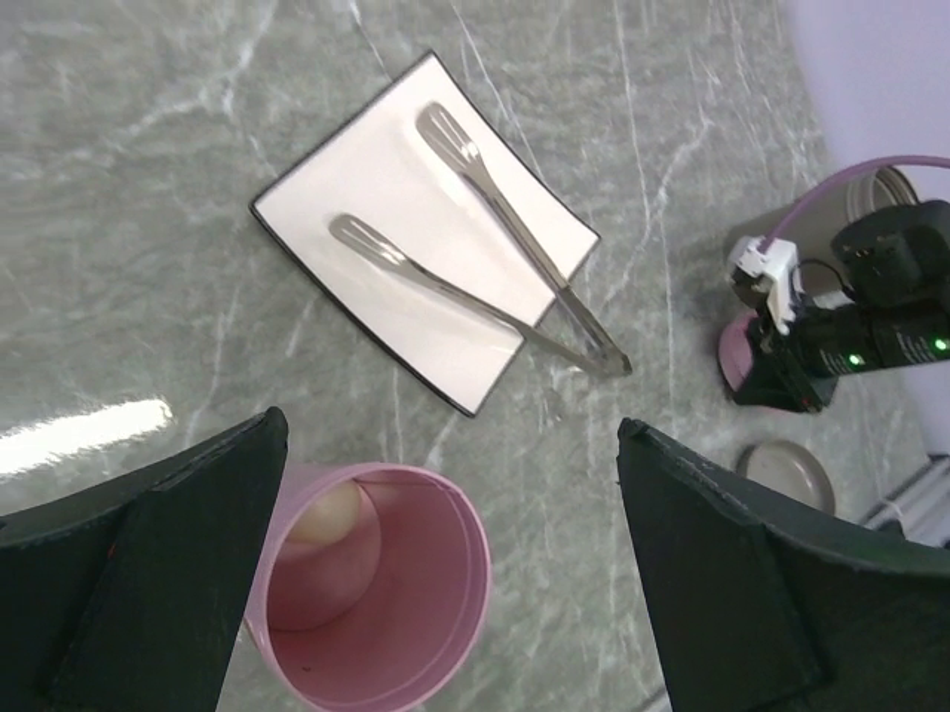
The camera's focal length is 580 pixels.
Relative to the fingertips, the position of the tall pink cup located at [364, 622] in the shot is lower.
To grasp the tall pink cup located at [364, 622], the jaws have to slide left.
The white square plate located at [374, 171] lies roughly 34 cm from the fingertips.
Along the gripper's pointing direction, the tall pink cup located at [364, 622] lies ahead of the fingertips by 2 cm.
